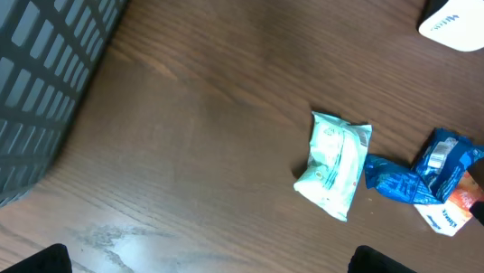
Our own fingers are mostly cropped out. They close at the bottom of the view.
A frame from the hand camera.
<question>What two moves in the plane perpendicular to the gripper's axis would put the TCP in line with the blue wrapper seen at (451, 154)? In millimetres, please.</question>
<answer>300 mm to the right / 80 mm down.</answer>
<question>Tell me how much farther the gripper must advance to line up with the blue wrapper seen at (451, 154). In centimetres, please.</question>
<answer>25.2 cm.</answer>
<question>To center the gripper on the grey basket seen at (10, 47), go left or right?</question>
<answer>Left.</answer>
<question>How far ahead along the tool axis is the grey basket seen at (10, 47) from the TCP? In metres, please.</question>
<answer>0.116 m.</answer>
